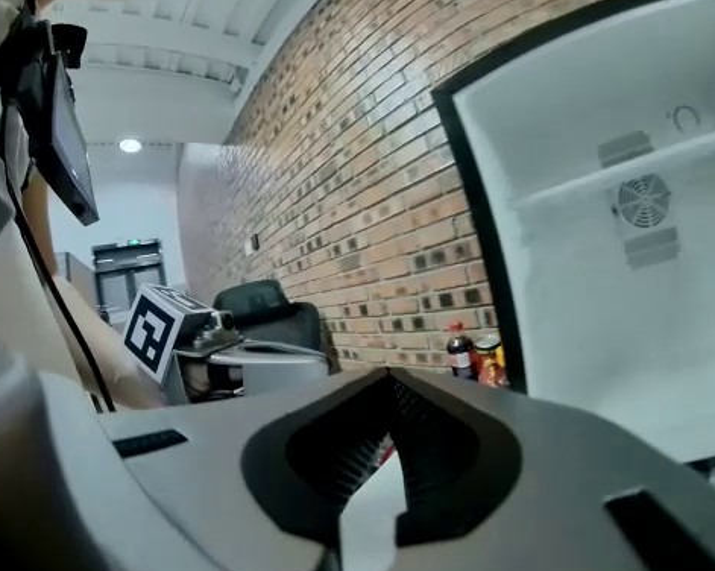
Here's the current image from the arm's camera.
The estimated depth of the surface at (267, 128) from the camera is 42.2 inches.
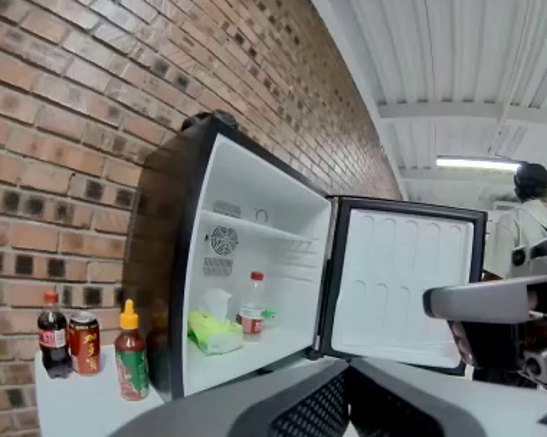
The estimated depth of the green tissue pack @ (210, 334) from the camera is 17.1 inches.
